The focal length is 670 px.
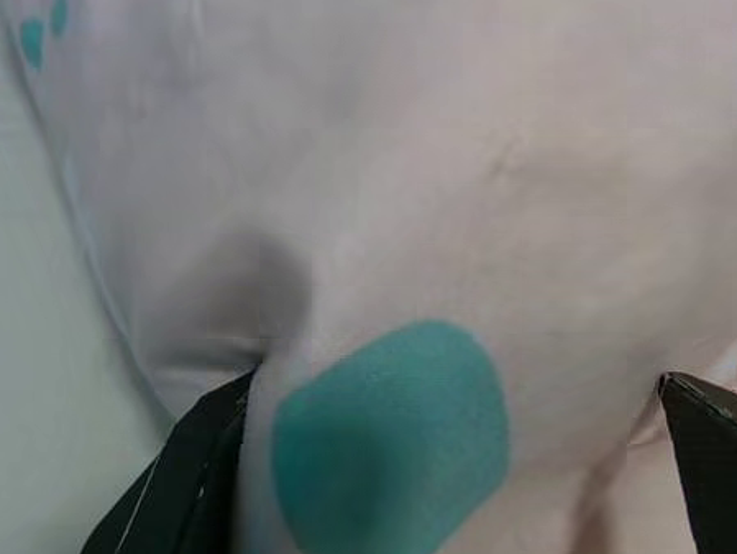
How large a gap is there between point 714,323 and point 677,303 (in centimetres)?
1.7

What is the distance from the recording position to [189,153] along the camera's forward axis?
0.10m

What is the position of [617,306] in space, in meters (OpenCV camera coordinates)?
(0.034, 0.004, 0.086)

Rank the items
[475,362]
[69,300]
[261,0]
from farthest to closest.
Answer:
[69,300] > [261,0] > [475,362]

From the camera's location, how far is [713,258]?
0.09 m

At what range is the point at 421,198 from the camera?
0.261 ft

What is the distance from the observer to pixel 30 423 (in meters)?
0.18

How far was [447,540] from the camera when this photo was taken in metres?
0.08

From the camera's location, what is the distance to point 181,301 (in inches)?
3.92

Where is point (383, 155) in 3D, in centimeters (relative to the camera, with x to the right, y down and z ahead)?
(0.2, -1.5, 8.1)

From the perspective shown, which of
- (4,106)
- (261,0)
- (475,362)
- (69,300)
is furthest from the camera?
(4,106)

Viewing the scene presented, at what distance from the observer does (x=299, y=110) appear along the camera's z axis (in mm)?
91

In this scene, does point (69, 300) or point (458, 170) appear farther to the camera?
point (69, 300)

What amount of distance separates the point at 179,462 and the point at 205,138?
4.6 centimetres

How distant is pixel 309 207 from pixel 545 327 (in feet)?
0.11

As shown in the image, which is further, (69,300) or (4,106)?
(4,106)

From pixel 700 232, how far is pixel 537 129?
1.15 inches

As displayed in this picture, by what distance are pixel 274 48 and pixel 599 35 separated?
0.148ft

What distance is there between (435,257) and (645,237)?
30 millimetres

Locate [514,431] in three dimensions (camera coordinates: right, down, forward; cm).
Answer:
(1.9, 2.0, 8.4)

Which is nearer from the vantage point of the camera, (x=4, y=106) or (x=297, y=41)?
(x=297, y=41)

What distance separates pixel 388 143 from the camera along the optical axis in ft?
0.27

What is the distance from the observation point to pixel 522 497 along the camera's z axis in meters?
0.09
